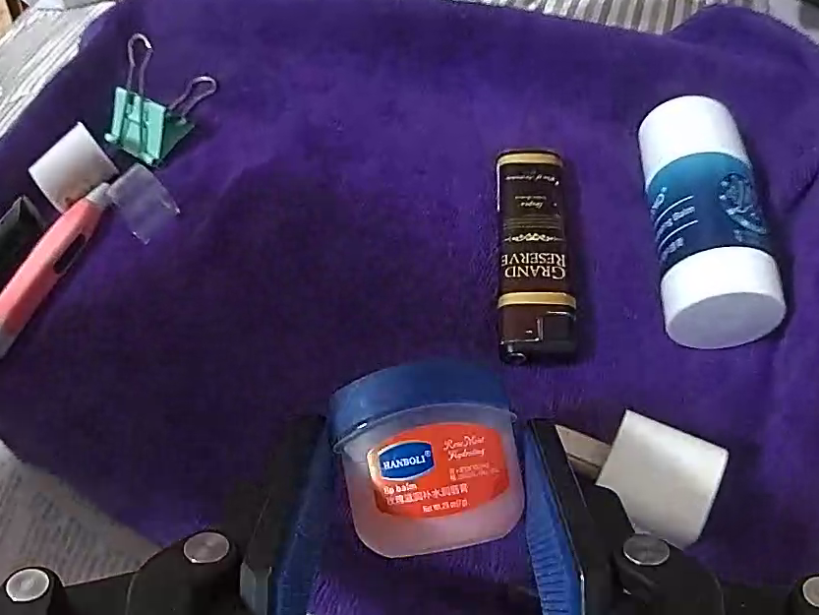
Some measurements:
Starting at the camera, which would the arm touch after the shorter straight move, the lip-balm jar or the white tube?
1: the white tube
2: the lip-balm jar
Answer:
2
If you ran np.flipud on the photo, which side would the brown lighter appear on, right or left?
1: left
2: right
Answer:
2
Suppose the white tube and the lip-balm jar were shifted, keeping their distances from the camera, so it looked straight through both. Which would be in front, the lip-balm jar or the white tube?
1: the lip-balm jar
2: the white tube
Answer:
1
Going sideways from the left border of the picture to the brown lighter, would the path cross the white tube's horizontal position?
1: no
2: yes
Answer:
1
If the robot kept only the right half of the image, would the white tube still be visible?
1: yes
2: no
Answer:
1
